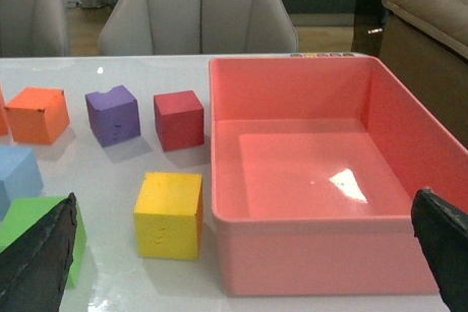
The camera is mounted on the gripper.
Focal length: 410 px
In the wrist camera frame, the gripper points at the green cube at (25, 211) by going down.
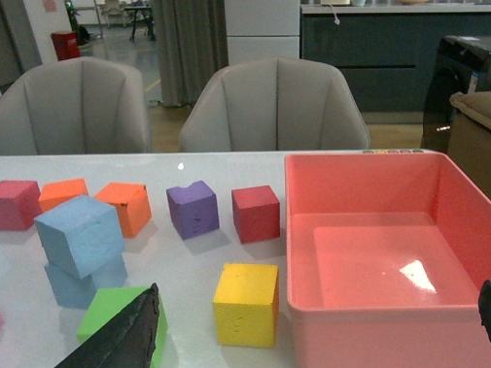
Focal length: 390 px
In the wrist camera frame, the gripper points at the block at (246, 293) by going down.
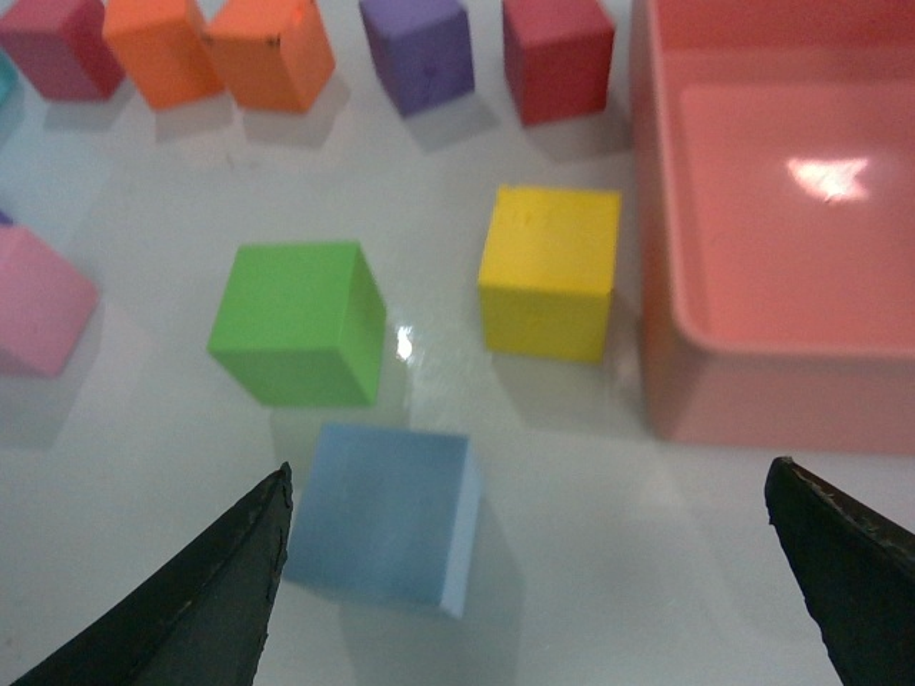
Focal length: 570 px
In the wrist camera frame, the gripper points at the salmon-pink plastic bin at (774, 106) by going up.
